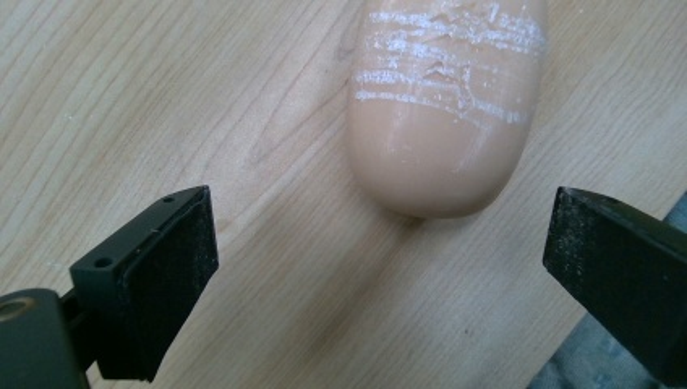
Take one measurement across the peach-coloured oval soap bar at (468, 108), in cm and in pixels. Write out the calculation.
Real span ~ 5.4 cm
Opposite edges: (349, 108), (533, 108)
Span in pixels = 533 - 349 = 184 px
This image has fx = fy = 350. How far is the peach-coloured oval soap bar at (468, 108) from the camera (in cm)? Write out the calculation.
Distance = focal length * real span / span in pixels = 350 * 5.4 / 184 = 10.3 cm
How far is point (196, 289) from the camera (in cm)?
8.4
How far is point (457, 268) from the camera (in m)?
0.13
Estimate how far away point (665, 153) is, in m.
0.13
